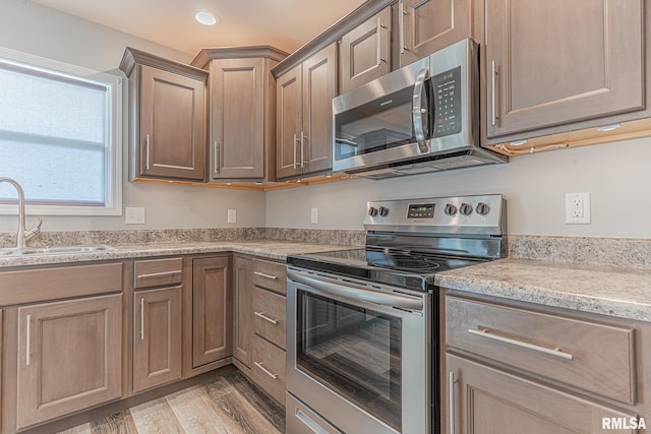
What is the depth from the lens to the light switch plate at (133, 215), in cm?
234.6
